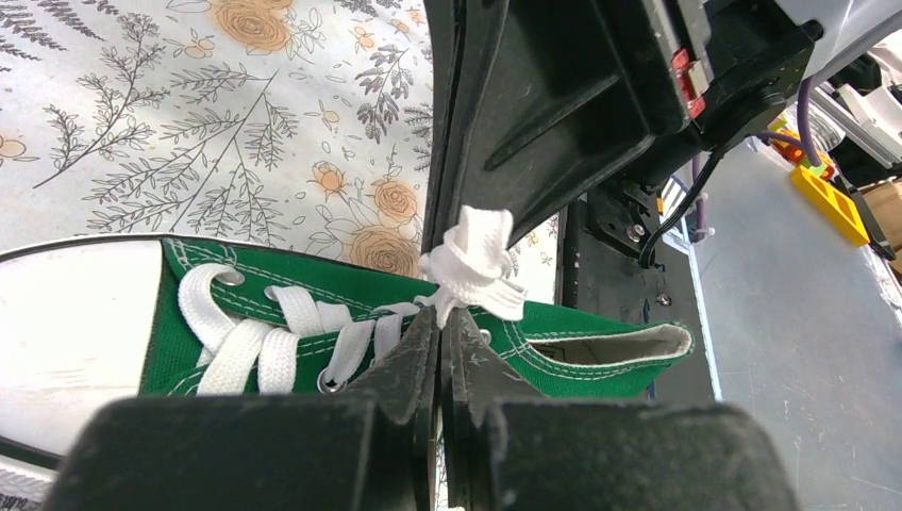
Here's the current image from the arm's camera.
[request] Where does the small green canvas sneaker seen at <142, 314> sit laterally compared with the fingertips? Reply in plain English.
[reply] Taken left-right from the claw, the small green canvas sneaker seen at <142, 314> is located 3.5 in left.
